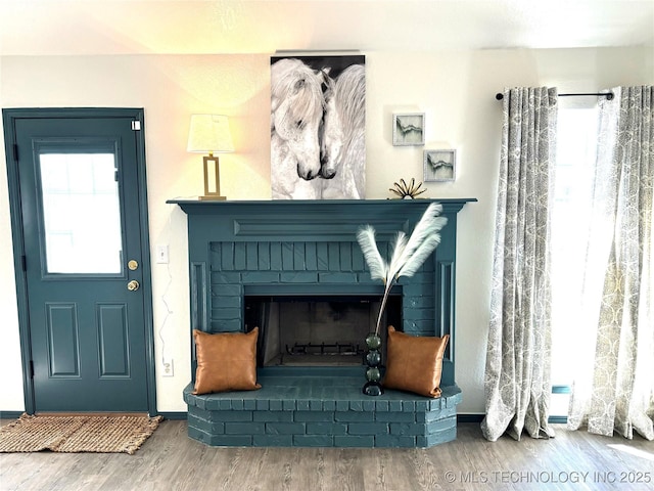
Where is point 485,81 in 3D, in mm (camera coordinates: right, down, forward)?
(981, -1013, 2990)

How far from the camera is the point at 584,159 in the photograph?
119 inches

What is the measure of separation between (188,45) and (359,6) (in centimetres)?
106

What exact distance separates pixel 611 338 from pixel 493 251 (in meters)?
0.87

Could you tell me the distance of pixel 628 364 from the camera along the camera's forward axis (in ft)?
9.59

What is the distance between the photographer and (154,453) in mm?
2799

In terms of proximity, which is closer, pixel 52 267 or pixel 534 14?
pixel 534 14

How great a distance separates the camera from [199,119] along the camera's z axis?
9.30 feet

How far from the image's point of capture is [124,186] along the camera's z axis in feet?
10.2

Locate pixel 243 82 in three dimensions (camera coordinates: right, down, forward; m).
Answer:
(-0.52, -1.02, 3.02)

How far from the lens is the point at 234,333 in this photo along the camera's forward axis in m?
2.98

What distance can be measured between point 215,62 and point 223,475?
2.39 metres

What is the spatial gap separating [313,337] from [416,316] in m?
0.70

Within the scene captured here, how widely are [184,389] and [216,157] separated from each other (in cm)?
145

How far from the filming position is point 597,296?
2.95 meters

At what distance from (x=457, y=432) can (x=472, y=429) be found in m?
0.12

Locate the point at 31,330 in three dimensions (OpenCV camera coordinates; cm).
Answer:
(-196, 57, 321)

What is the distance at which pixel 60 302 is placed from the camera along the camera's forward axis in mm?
3189

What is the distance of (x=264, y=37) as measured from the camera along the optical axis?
9.39 ft
